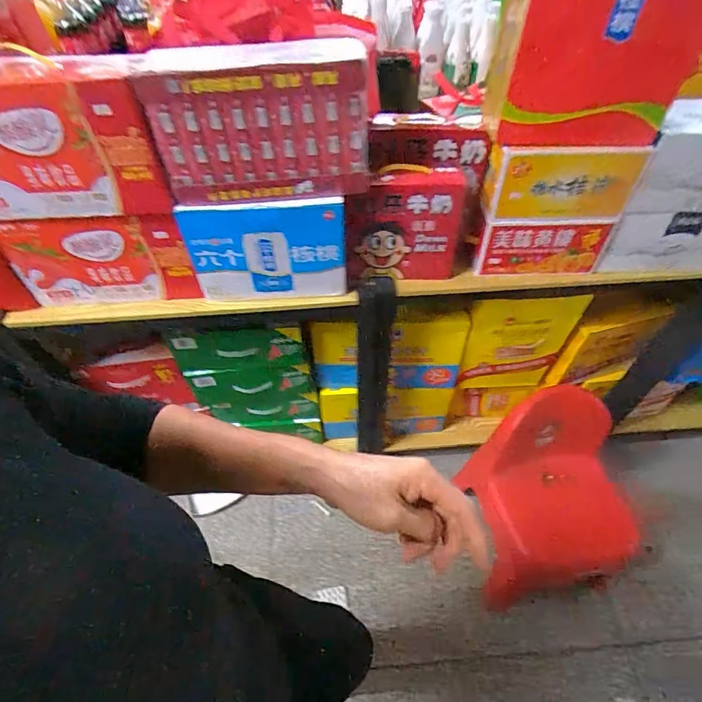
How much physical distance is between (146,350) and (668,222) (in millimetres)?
1163

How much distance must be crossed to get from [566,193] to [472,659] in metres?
1.198

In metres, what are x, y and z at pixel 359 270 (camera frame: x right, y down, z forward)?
(0.017, -0.166, 0.879)

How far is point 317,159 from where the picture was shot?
686mm

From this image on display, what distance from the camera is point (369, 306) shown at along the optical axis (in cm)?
94.8

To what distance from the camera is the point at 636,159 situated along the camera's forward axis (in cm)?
73.0

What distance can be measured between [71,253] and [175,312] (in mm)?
211

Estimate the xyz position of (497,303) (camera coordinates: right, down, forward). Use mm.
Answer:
(343, -110, 989)

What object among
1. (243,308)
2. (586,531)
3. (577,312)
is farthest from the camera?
(586,531)

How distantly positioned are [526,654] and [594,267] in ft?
3.438

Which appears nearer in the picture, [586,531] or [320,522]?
[586,531]

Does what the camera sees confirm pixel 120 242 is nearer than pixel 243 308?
Yes

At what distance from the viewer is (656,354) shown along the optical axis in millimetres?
1178

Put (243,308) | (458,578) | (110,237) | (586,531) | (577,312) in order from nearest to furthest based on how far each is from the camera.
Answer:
(110,237) → (243,308) → (577,312) → (586,531) → (458,578)

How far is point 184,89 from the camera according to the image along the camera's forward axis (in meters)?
0.608

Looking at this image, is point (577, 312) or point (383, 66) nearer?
point (383, 66)

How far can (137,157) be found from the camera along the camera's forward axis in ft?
2.189

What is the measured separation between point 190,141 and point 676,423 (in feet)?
5.641

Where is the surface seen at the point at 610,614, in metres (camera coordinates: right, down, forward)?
(0.743, 0.754, 1.212)

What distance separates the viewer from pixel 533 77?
748 mm

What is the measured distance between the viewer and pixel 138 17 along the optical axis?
145.9 centimetres

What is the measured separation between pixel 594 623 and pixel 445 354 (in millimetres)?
879

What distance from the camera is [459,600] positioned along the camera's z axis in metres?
1.241
